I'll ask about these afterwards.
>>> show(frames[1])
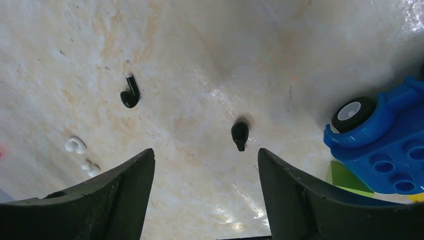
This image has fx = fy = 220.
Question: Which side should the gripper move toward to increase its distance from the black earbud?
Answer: right

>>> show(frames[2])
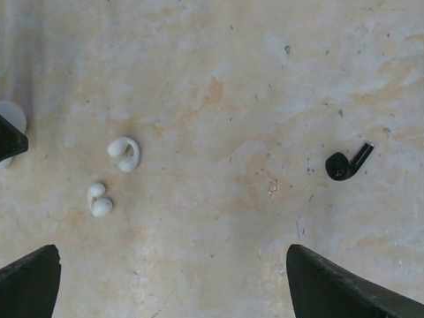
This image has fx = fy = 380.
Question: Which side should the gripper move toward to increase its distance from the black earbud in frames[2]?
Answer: left

